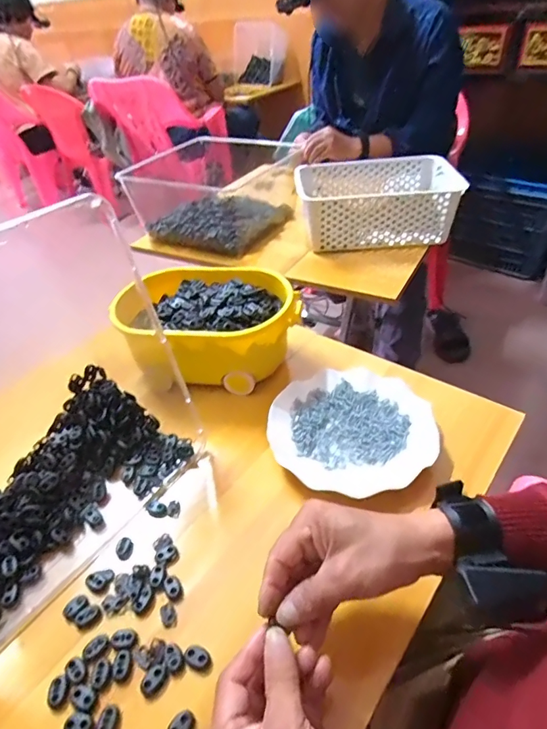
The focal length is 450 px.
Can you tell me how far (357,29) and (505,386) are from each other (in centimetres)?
115.8

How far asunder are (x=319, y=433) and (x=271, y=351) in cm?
11.8

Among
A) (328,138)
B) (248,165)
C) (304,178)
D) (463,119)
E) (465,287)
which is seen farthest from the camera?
(248,165)

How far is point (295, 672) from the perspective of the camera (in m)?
0.301

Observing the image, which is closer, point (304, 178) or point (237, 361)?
point (237, 361)

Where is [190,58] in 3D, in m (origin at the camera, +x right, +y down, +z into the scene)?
(-0.373, -1.386, 2.043)

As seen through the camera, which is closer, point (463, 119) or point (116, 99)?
point (463, 119)

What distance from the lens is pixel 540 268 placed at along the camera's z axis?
68.52 inches

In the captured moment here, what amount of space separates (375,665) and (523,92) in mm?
1732

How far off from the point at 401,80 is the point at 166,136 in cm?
117.8

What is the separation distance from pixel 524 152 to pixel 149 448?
1.800 m

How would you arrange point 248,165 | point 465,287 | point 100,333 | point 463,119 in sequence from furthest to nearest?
1. point 248,165
2. point 465,287
3. point 463,119
4. point 100,333

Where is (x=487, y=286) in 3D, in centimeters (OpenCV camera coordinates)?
(86.9, -31.9, 183.5)

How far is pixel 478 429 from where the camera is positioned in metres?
0.574

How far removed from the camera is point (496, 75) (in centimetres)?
145.6

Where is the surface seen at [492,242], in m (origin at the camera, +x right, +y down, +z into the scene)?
(0.849, -0.475, 1.750)

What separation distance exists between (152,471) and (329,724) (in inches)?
11.23

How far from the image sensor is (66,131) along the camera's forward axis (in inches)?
90.56

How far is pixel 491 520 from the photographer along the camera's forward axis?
0.331 metres

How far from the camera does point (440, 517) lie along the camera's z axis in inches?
13.08

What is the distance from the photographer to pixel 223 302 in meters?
0.589

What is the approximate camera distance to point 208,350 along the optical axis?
1.817 ft

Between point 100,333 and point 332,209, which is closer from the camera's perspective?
point 100,333
